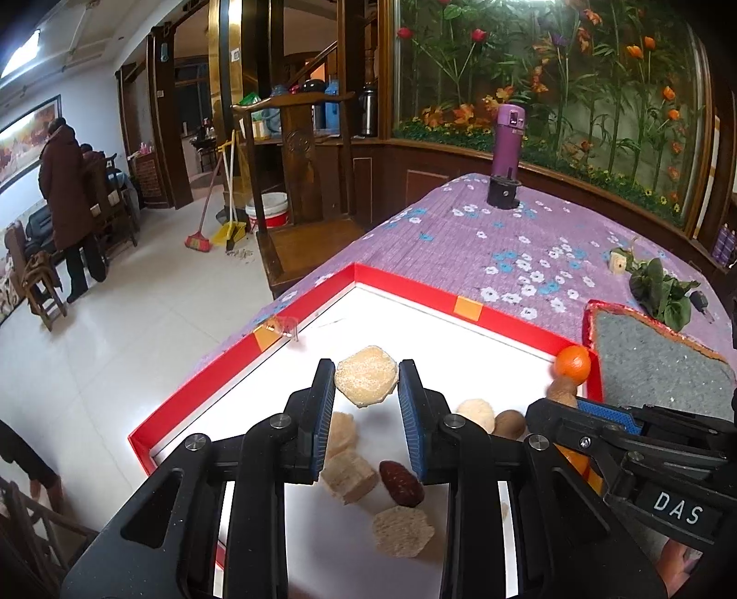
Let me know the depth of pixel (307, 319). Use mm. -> That's 250 millimetres.
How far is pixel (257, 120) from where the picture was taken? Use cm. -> Depth: 149.2 centimetres.
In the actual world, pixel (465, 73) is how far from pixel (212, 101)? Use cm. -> I get 184.8 centimetres.
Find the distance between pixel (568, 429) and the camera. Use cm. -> The depth is 9.4 centimetres.
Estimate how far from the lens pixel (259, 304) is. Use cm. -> Depth: 147.4 centimetres.
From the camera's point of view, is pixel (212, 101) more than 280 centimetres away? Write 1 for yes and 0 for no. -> 0
